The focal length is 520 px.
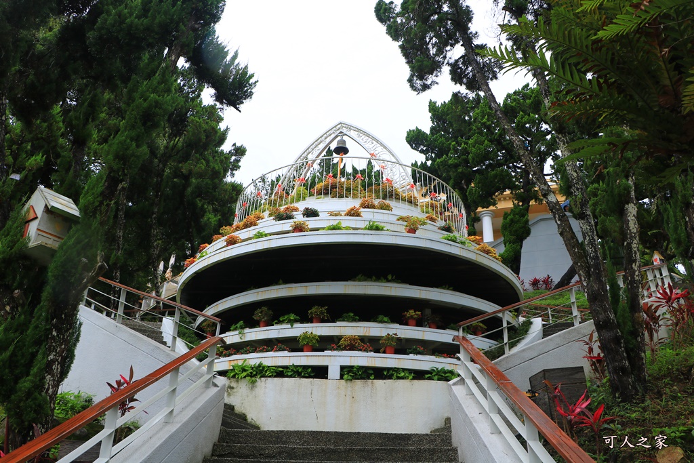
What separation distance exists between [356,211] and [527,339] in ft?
14.3

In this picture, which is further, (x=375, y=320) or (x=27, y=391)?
(x=375, y=320)

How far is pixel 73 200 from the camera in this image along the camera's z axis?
17.8 ft

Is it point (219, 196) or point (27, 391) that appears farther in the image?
point (219, 196)

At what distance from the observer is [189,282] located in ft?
38.5

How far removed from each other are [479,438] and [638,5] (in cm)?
371

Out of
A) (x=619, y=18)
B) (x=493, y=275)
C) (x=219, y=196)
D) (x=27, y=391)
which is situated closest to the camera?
(x=619, y=18)

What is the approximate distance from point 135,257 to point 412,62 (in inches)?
388

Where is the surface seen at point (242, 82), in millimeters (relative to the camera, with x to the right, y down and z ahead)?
(-2304, -3302, 11484)

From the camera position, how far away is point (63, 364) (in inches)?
193

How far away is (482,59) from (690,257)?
6012 mm

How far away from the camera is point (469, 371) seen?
5996mm

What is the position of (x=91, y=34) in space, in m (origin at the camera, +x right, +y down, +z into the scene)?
(-3.04, -2.34, 6.18)

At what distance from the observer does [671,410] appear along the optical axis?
6535mm

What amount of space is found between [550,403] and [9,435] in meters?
5.49

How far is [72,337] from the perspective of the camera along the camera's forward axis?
5113 mm

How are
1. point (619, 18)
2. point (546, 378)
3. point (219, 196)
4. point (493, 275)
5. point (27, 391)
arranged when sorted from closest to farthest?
point (619, 18), point (27, 391), point (546, 378), point (493, 275), point (219, 196)

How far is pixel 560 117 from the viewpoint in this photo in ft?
8.84

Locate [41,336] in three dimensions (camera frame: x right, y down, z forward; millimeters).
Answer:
(-2731, 938, 4629)

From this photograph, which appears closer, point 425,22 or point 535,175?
point 535,175

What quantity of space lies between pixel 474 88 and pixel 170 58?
7.35m

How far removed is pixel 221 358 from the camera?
9.42m

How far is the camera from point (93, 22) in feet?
20.7
